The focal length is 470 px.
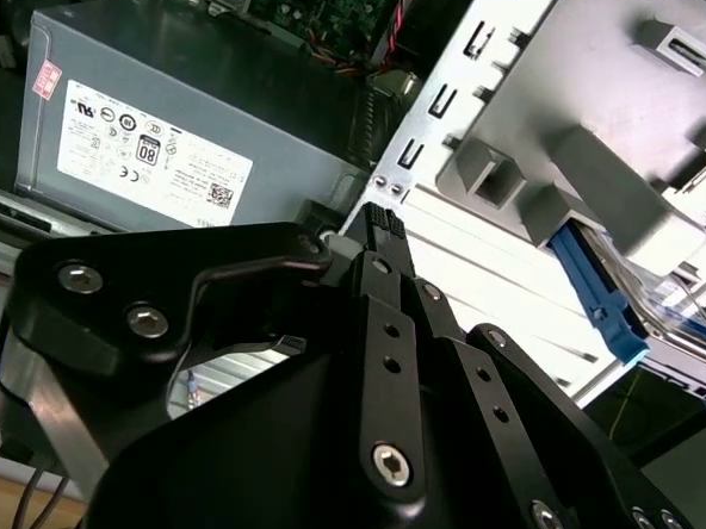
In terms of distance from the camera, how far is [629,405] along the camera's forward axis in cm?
162.4

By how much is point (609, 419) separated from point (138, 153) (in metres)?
1.872

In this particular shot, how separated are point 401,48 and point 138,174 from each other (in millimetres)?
121

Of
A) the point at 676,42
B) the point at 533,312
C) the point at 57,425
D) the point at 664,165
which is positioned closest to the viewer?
the point at 57,425

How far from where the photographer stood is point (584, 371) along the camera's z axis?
1.539 ft

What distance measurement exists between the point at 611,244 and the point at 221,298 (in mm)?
313

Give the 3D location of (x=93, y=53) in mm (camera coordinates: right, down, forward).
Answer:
(-98, -80, 176)

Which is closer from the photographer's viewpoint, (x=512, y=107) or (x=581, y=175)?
(x=581, y=175)

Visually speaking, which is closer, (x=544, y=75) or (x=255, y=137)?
(x=255, y=137)

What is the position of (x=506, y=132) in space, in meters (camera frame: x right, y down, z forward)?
(0.109, -0.094, 0.338)

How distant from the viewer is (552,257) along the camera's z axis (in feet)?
1.314

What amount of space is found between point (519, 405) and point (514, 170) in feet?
0.822

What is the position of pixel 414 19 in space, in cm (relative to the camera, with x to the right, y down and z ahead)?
(2.2, -8.6, 16.6)

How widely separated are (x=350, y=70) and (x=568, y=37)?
0.141 metres

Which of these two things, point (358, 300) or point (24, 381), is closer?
point (24, 381)

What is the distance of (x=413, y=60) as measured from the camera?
0.171m

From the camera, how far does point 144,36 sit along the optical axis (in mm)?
199

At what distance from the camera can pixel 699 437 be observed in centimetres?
163.6

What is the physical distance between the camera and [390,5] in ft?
0.764

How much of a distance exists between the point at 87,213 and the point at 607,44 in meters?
0.321

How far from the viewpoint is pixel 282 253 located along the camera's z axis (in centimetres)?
10.6

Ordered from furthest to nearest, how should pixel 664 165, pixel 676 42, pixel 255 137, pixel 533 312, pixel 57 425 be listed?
pixel 533 312
pixel 664 165
pixel 676 42
pixel 255 137
pixel 57 425

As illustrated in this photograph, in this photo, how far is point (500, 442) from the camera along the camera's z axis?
77mm
